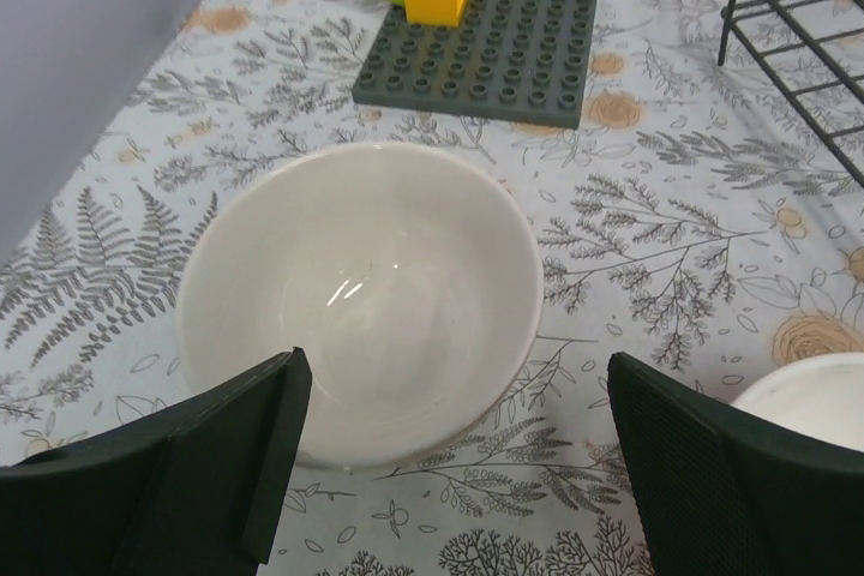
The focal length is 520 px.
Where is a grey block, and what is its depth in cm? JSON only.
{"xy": [496, 69], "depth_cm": 29.2}
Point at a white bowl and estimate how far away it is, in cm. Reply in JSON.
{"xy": [365, 263], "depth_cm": 21.6}
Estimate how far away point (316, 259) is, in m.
0.20
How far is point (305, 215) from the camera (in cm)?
19.5
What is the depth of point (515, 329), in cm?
15.9
